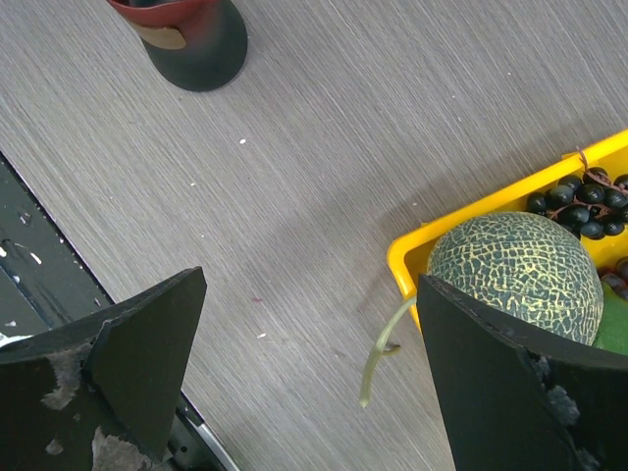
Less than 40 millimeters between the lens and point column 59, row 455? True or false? false
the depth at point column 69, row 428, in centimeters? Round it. about 7 centimeters
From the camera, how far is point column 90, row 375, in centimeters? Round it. about 8 centimeters
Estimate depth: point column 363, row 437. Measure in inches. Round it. about 15 inches
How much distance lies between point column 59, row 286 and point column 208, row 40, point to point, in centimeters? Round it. about 27 centimeters
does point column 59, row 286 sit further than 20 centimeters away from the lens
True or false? true
